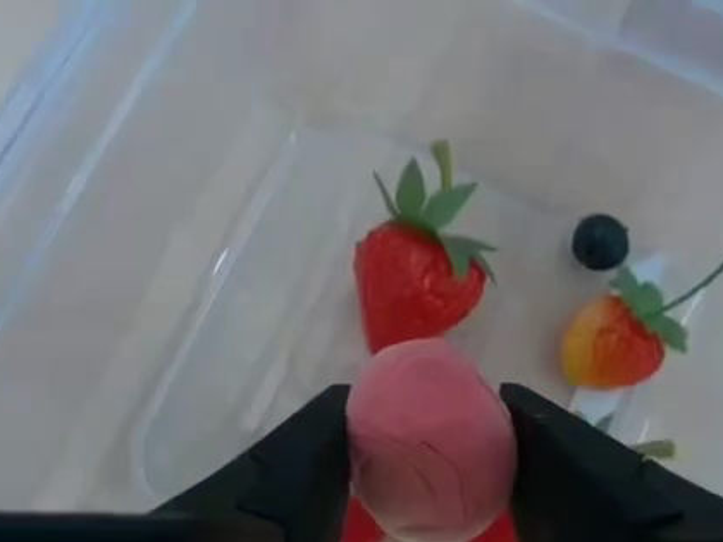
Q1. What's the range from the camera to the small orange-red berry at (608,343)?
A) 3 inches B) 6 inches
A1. B

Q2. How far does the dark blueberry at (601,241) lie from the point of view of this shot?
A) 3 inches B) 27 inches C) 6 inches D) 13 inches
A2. C

